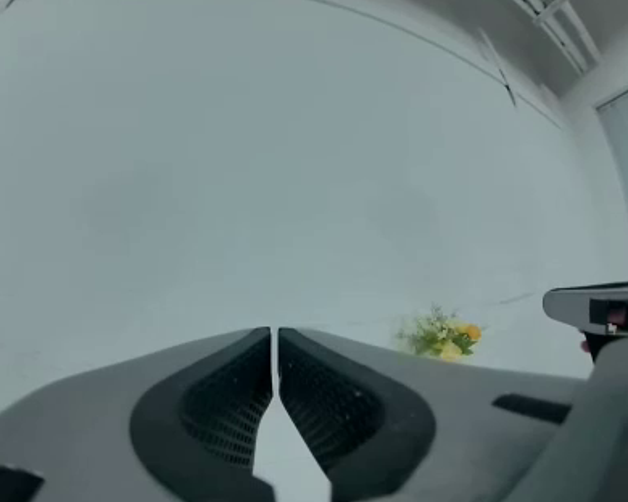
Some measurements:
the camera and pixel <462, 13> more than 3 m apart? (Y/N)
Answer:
N
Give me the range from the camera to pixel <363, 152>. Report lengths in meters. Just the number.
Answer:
0.599
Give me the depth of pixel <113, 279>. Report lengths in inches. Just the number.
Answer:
15.0
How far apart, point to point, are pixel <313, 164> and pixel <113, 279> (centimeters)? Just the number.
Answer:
49.9
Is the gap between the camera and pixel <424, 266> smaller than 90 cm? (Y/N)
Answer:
Y
